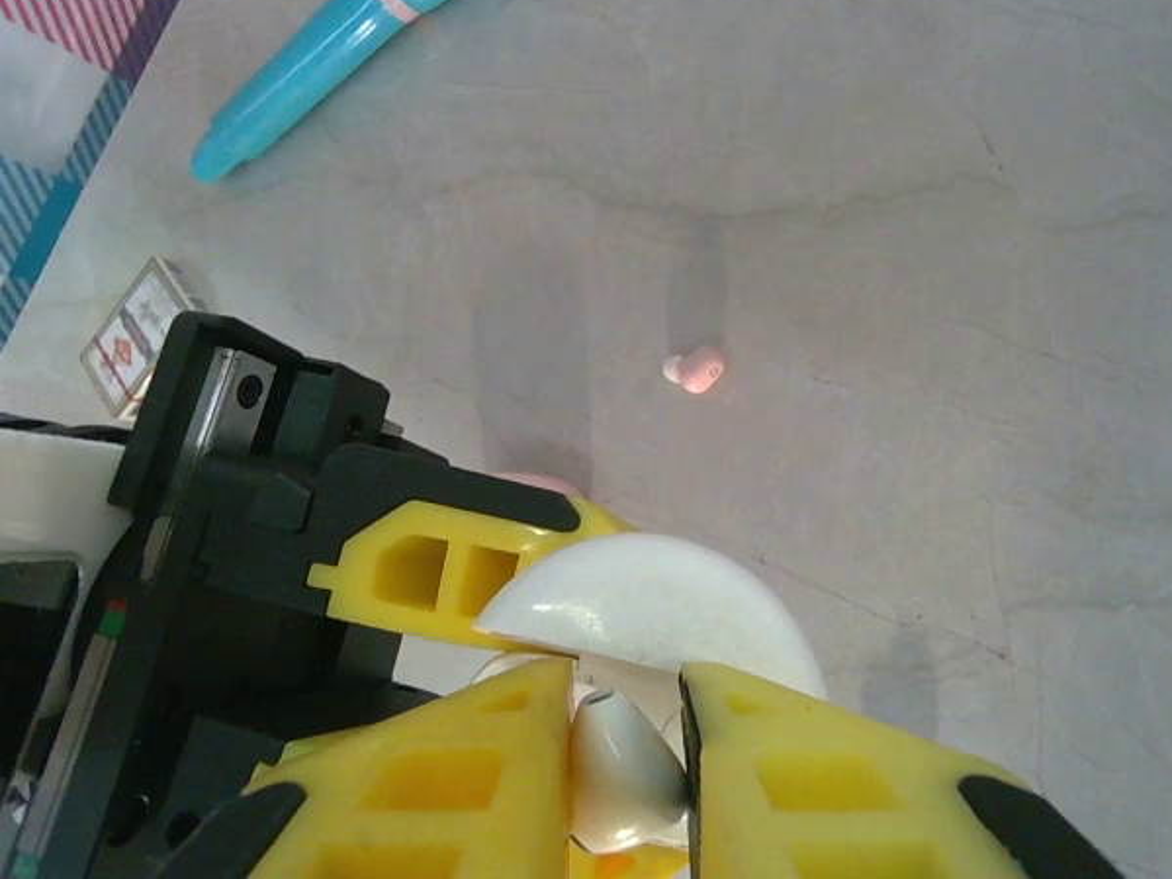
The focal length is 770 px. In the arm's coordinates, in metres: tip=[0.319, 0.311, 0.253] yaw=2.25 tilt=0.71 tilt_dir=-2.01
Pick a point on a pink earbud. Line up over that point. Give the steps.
Pink earbud: at (693, 370)
Spot straight below the gripper: (629, 702)
Gap right in the picture ≈ -0.053 m, after correcting for the viewing angle (in raw pixels, the point is right of the landing spot)
Gap up in the picture ≈ 0.094 m
Picture right, in the arm's axes = (cos(yaw), sin(yaw)) = (cos(2.25), sin(2.25)) = (-0.628, 0.778)
Picture up, in the arm's axes = (-sin(yaw), cos(yaw)) = (-0.778, -0.628)
Move = gap right × picture right + gap up × picture up = -0.053 × (-0.628, 0.778) + 0.094 × (-0.778, -0.628) = (-0.040, -0.100) m
Target = tip + move = (0.319, 0.311) + (-0.040, -0.100) = (0.279, 0.211) m
Length of the move = √((-0.040)² + (-0.100)²) = 0.108 m
Lined up before the move (within 0.02 m)? 0.108 ≥ 0.02, so no
